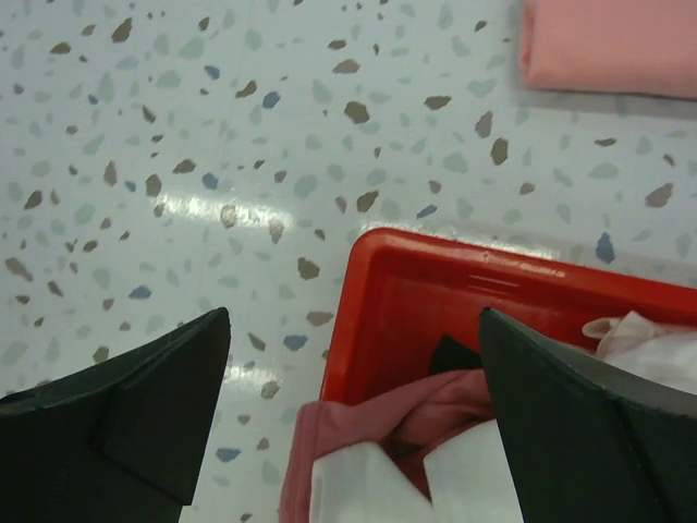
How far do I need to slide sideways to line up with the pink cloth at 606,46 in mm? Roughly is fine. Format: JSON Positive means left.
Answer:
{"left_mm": -160}
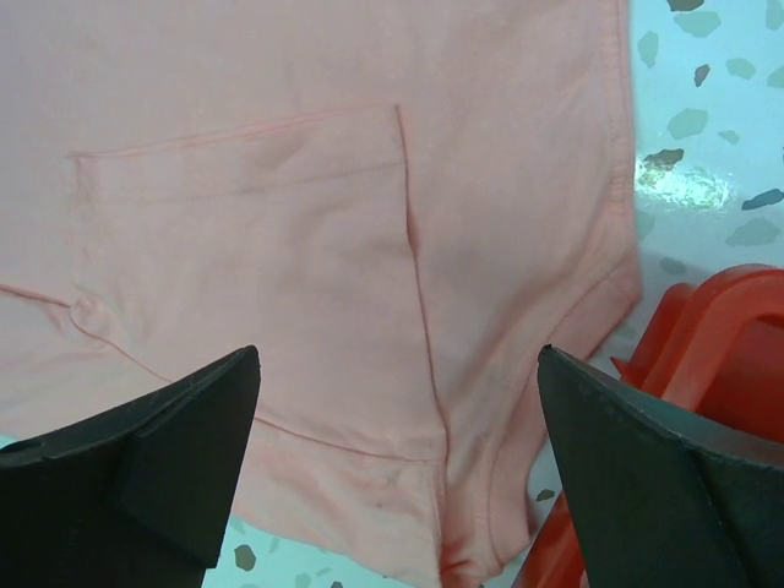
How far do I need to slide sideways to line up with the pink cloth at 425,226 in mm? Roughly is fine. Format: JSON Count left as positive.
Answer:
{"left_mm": -13}
